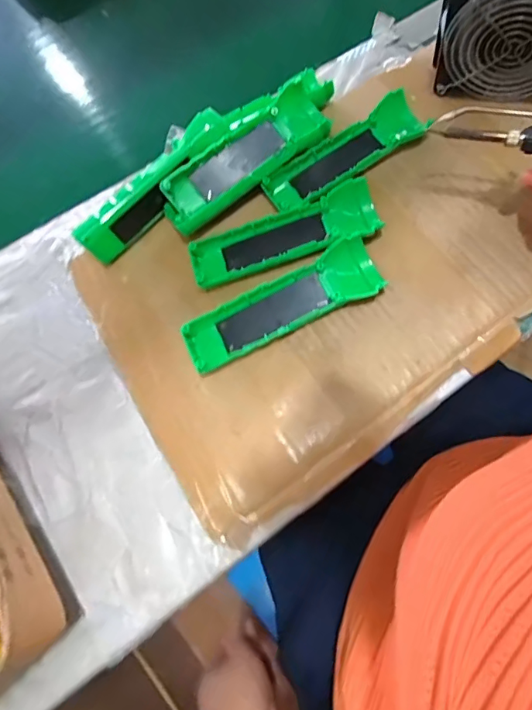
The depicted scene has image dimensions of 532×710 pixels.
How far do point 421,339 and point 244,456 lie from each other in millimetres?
163

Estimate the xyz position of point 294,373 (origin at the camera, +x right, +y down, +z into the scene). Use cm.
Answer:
(2.7, 0.7, 37.7)

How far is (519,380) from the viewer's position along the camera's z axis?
0.55 metres

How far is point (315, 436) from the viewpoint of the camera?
1.206 ft

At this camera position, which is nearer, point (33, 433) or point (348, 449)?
point (348, 449)

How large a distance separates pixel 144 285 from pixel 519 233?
0.33m

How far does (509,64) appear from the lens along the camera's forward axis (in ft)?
1.18

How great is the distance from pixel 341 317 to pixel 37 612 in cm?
26.8

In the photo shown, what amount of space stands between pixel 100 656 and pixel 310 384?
22.0 centimetres

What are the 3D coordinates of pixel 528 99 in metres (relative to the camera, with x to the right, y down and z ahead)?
(0.253, -0.248, 0.389)

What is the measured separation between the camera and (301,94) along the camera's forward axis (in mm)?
400

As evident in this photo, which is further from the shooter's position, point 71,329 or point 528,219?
point 71,329

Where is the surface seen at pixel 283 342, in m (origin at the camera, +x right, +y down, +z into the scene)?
(0.019, -0.018, 0.382)

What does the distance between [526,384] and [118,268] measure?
468 mm

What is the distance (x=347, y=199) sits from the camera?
387 millimetres

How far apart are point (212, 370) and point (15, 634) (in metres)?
0.18

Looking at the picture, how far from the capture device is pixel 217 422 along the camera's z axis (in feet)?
1.25

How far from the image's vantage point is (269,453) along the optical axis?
37.1 centimetres

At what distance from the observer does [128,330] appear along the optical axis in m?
0.41

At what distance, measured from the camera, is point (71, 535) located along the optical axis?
386mm
